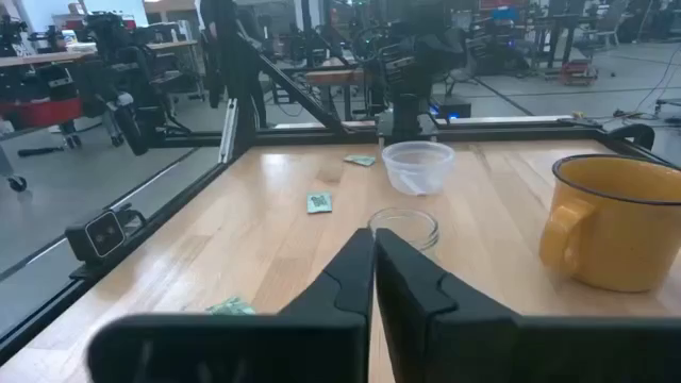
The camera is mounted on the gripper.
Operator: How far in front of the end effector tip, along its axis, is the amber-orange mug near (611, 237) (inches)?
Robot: Around 6.0 in to go.
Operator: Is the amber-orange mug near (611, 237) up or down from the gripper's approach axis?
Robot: The gripper should go down.
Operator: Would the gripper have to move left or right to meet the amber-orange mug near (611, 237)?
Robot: Right, judging by the image.
